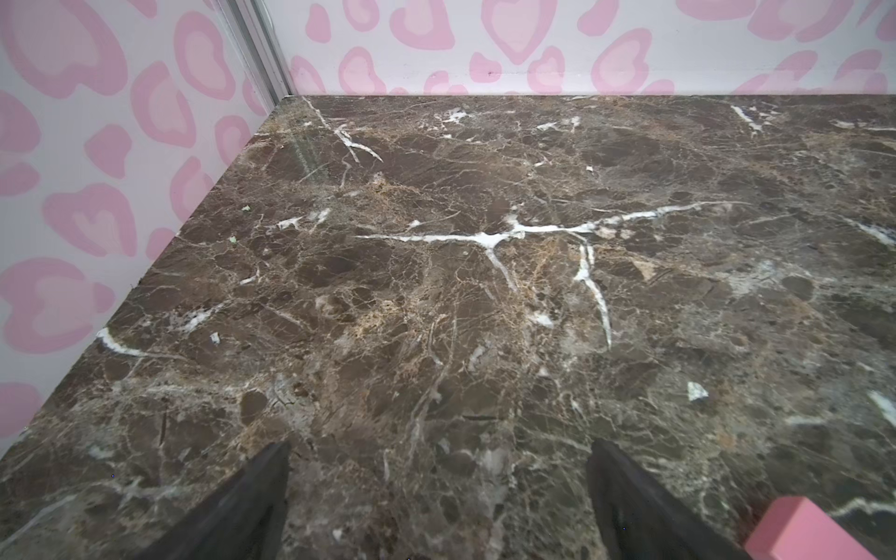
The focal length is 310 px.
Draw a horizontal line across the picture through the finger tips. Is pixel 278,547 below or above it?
below

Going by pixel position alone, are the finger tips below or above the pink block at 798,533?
above

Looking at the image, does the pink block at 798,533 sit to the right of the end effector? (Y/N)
Y

